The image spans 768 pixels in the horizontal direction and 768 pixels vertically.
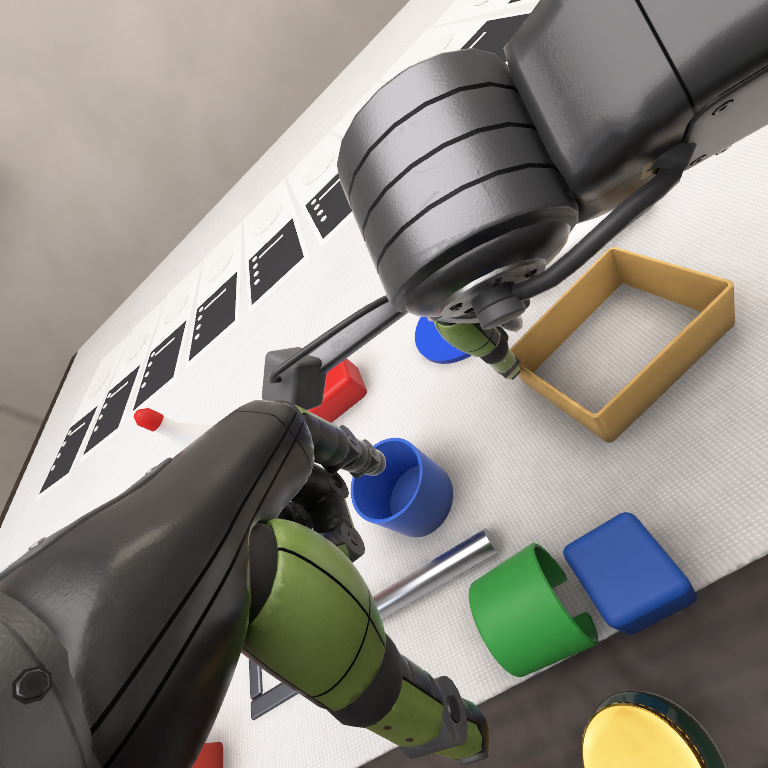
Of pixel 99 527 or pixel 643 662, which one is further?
pixel 643 662

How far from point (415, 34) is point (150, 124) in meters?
1.391

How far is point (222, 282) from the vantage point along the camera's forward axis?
3.522 feet

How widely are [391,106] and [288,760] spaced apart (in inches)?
18.09

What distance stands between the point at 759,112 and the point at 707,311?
211mm

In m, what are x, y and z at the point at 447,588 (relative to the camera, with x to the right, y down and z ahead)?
(0.052, 0.166, 0.335)

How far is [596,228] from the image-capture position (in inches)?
4.57

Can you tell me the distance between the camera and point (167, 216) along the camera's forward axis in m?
2.143

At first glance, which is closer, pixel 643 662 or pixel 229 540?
pixel 229 540

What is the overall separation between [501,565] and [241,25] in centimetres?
233.2

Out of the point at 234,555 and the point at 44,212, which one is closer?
the point at 234,555

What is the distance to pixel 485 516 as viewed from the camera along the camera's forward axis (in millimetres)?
345

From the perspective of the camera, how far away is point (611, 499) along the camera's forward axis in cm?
29.6

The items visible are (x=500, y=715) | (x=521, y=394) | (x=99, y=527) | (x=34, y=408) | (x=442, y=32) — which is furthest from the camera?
(x=34, y=408)

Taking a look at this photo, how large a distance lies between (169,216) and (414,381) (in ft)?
7.249

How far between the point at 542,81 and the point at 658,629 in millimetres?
298

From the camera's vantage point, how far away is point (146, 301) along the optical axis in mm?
1492

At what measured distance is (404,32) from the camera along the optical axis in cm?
122.5

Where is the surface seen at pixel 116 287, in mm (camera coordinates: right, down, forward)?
(-1492, -538, 2293)

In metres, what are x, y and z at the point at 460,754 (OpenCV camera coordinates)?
(0.024, 0.115, 0.127)

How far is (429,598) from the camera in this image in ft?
1.113

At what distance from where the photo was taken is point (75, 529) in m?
0.075

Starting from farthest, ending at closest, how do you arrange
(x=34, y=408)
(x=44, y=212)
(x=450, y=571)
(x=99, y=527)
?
(x=34, y=408) > (x=44, y=212) > (x=450, y=571) > (x=99, y=527)
